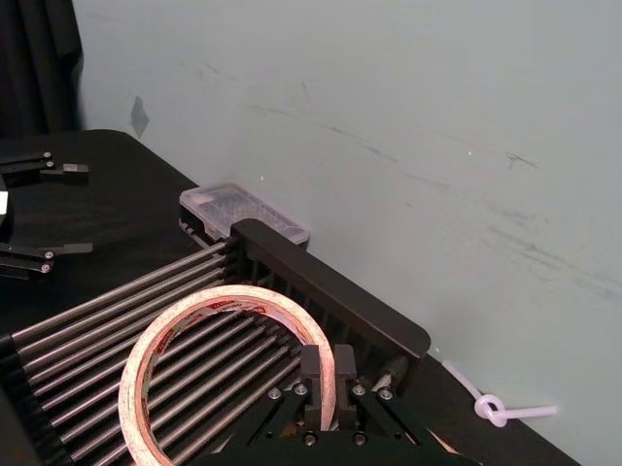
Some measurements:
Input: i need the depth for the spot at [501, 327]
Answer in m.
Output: I'd estimate 0.336 m.
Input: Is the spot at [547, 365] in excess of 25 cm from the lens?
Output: yep
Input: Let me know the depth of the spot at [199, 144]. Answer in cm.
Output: Roughly 59.5 cm.
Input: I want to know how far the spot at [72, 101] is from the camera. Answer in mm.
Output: The spot at [72, 101] sits about 950 mm away.
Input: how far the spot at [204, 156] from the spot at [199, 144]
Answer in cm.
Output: Roughly 2.1 cm in a straight line.
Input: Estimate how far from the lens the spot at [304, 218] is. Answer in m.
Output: Around 0.474 m.
